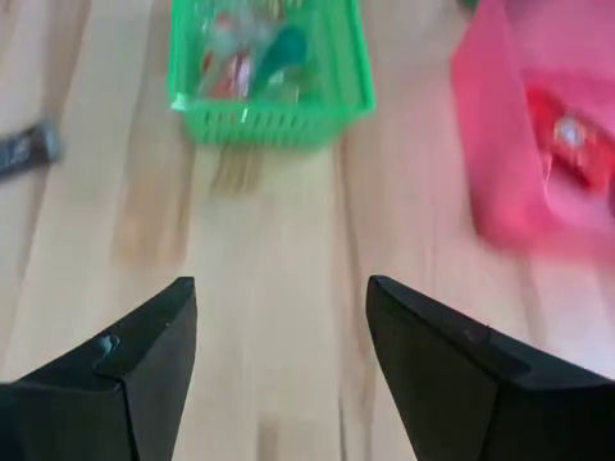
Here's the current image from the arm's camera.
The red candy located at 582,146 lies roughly 28.6 centimeters from the fingertips.
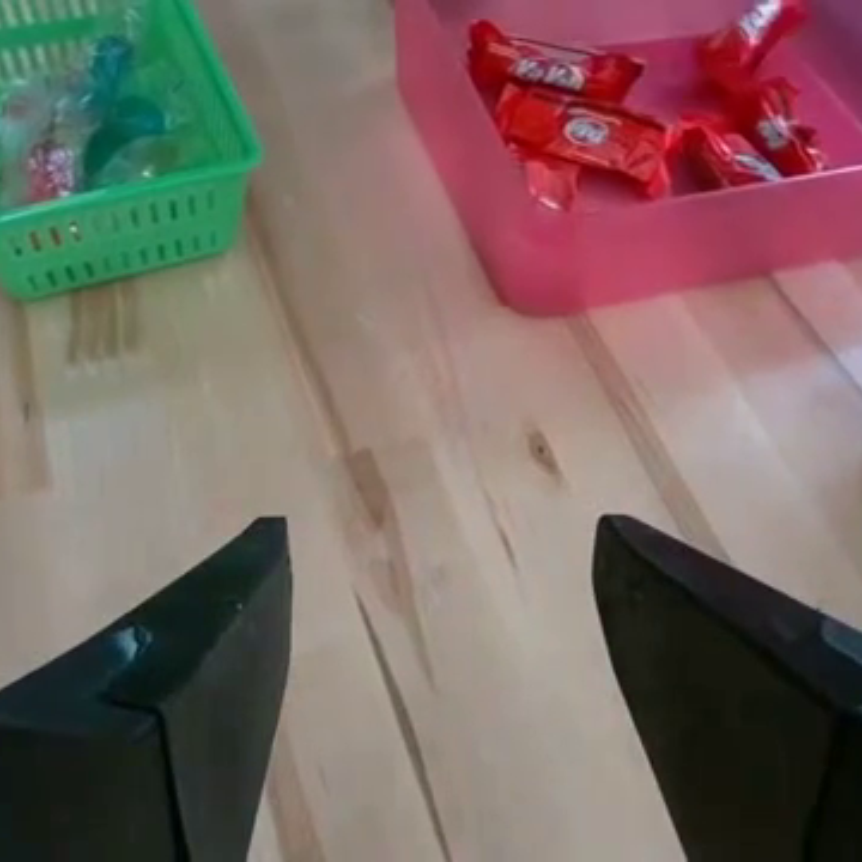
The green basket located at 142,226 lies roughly 22.3 centimeters from the fingertips.
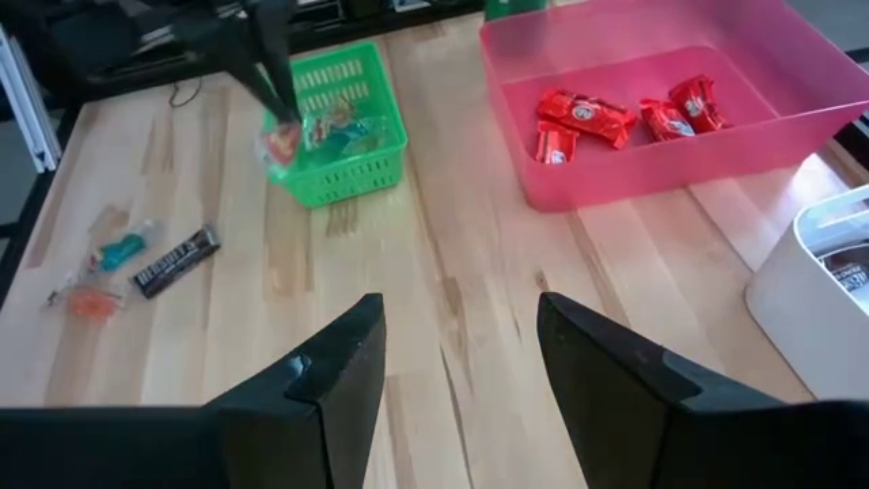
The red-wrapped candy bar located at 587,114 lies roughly 33.5 centimeters from the fingertips.
